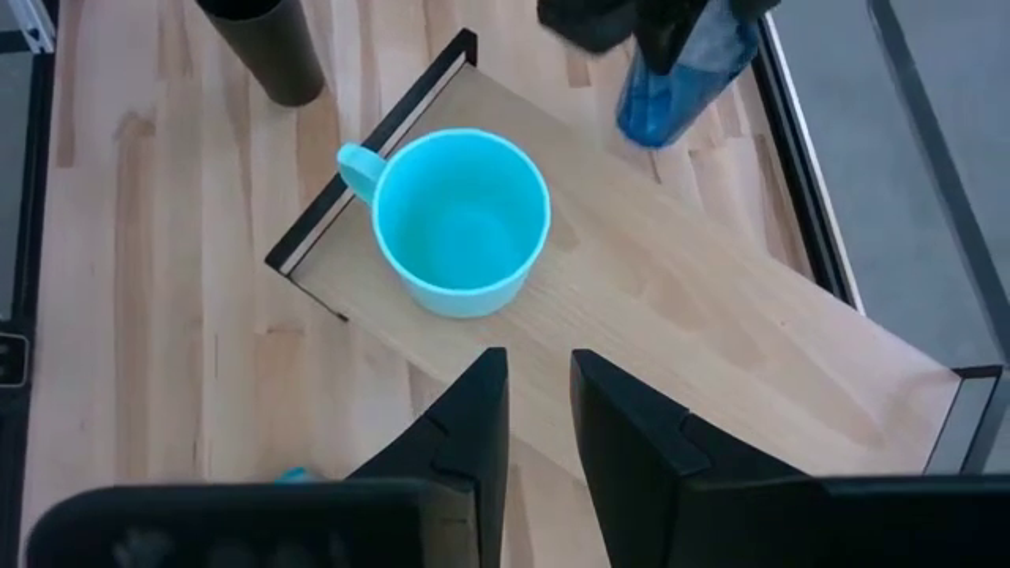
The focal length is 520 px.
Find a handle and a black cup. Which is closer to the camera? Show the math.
Handle: pixel (359, 163), depth ≈ 26.4 cm
Black cup: pixel (261, 26), depth ≈ 40.2 cm
Depths: 26.4 < 40.2
Closer: handle
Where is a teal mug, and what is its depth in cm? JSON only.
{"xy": [458, 198], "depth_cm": 31.4}
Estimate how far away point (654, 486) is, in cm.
6.7
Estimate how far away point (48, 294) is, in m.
0.46
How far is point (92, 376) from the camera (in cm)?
44.4
